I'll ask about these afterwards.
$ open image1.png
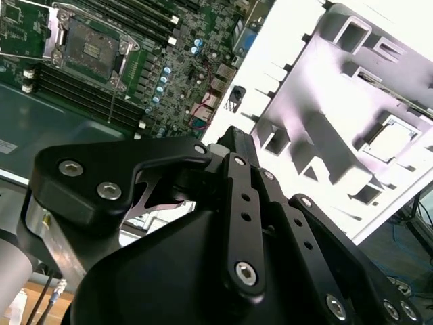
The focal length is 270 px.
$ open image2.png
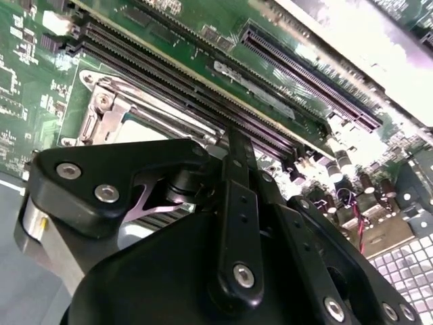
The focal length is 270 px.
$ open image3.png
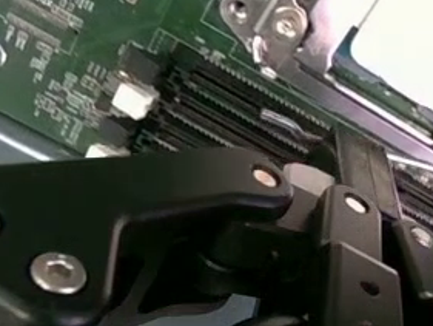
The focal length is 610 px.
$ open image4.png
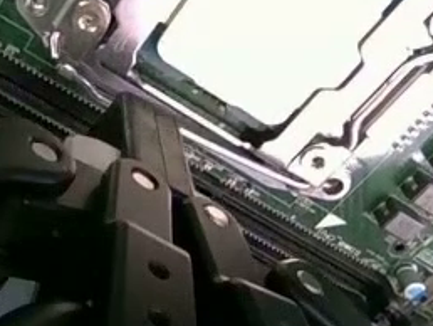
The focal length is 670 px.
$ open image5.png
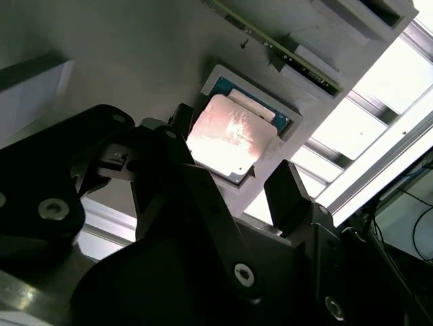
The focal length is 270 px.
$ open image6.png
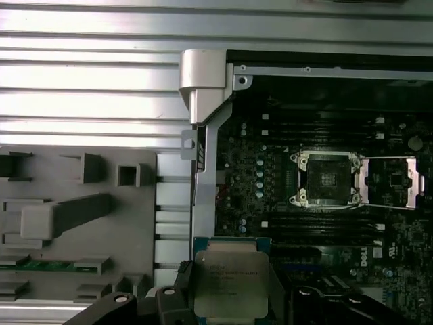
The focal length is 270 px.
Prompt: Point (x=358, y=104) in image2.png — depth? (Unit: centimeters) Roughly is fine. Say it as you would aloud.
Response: fourteen centimetres

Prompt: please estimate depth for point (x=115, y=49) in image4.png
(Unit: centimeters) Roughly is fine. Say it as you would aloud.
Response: sixteen centimetres

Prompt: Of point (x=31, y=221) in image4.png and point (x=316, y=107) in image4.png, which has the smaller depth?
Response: point (x=31, y=221) in image4.png

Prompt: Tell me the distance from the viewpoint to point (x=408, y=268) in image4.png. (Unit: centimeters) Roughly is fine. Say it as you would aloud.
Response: twenty-one centimetres

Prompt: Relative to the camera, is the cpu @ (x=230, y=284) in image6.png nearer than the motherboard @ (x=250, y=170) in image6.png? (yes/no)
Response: yes

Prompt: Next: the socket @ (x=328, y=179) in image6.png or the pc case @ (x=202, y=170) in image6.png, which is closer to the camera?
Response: the pc case

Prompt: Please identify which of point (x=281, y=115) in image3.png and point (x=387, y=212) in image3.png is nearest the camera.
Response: point (x=387, y=212) in image3.png

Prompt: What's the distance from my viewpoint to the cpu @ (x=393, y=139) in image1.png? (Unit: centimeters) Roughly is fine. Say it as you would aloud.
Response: thirty-six centimetres

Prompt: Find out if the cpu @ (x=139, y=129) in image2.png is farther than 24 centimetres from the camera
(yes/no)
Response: no

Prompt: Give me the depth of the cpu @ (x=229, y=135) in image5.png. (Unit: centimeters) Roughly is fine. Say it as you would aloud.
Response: fifteen centimetres

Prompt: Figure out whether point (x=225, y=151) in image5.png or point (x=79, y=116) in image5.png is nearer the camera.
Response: point (x=79, y=116) in image5.png

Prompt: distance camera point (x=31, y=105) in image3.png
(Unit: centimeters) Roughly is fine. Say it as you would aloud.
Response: nineteen centimetres

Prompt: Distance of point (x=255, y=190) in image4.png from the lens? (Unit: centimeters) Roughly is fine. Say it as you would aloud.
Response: nineteen centimetres

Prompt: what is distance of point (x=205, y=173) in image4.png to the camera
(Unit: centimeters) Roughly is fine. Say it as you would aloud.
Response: nineteen centimetres

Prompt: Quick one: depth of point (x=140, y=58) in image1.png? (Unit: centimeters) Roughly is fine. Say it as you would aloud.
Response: thirty-two centimetres

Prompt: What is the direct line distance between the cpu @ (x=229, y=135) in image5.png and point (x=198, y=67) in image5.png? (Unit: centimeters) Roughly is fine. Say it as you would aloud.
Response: four centimetres

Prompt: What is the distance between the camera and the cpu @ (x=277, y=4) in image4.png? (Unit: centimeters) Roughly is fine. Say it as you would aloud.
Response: sixteen centimetres

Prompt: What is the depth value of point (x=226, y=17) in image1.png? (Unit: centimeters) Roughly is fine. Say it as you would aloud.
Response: thirty centimetres

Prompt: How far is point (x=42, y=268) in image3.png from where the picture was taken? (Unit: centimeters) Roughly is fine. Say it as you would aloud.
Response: eight centimetres

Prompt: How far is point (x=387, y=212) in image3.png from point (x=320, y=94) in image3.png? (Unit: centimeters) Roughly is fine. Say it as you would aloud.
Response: five centimetres

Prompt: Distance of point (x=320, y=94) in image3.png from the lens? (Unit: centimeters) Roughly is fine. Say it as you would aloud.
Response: seventeen centimetres

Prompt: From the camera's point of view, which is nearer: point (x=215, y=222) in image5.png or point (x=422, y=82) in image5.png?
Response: point (x=215, y=222) in image5.png

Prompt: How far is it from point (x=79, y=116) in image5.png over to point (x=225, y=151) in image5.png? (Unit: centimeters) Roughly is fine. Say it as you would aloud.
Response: eight centimetres

